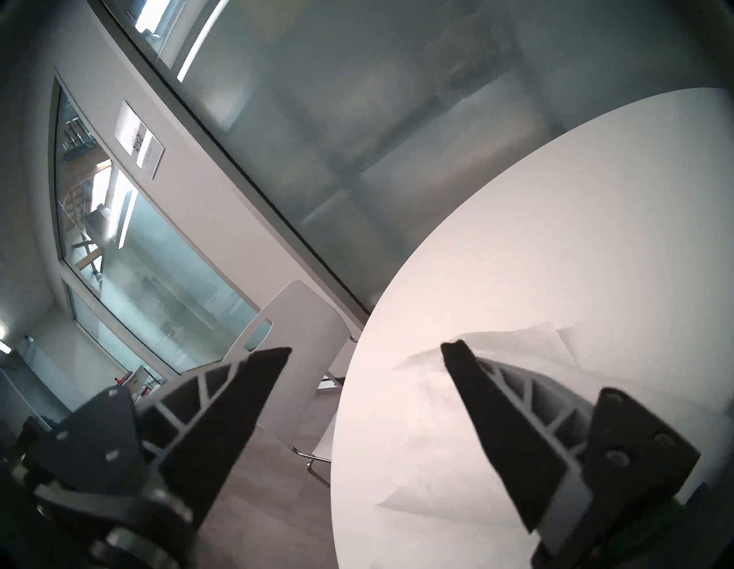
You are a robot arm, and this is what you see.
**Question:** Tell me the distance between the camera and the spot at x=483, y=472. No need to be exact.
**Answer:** 19 cm

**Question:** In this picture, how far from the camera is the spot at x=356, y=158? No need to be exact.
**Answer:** 85 cm

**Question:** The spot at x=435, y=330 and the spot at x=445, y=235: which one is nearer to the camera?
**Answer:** the spot at x=435, y=330

